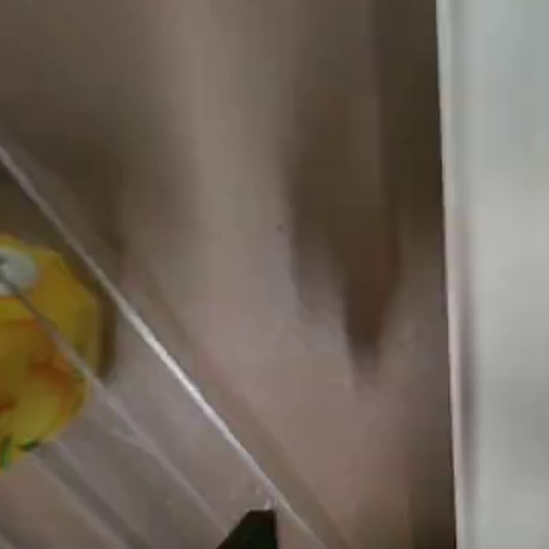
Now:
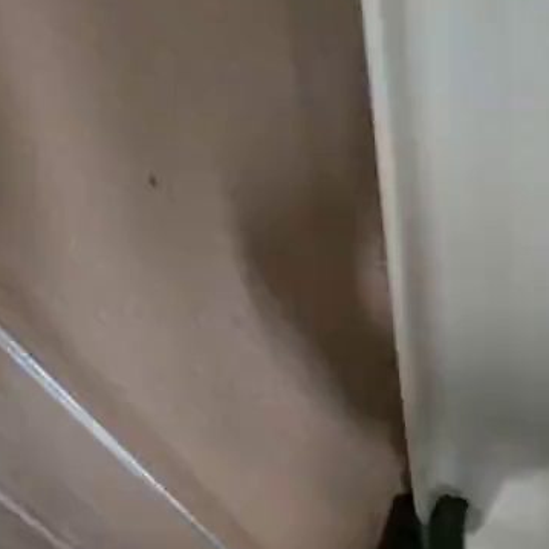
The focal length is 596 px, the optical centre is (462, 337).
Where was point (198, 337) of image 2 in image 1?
[296, 342]
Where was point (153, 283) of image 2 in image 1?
[268, 302]
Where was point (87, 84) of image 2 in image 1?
[242, 164]
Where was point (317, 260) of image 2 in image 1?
[390, 285]
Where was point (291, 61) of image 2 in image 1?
[383, 150]
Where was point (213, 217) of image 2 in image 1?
[318, 254]
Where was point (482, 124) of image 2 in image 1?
[510, 192]
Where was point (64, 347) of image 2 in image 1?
[194, 350]
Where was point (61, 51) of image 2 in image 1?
[228, 143]
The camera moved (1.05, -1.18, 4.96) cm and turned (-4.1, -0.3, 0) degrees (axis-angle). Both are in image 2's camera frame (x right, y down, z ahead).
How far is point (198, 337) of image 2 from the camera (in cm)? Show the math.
Same point in image 1: (296, 342)
Lens distortion: small
Corrected for the turn = (296, 342) rotated by (4.1, 0.3, 0) degrees = (299, 299)
Shift in x = 299 - 198 = 101 px
Pixels from centre = 299 - 462 = -163 px
Depth = (focal length × move right - pixels from centre × move ahead) / shift = (596 × 1.05 - (-163) × 4.96) / 101 = (625.8 - (-808.48)) / 101 = 1434.28 / 101 = 14.2 cm
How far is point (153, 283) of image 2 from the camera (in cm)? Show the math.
Same point in image 1: (268, 302)
Lens distortion: small
Corrected for the turn = (268, 302) rotated by (4.1, 0.3, 0) degrees = (270, 259)
Shift in x = 270 - 153 = 117 px
Pixels from centre = 270 - 462 = -192 px
Depth = (focal length × move right - pixels from centre × move ahead) / shift = (596 × 1.05 - (-192) × 4.96) / 117 = (625.8 - (-952.32)) / 117 = 1578.12 / 117 = 13.5 cm
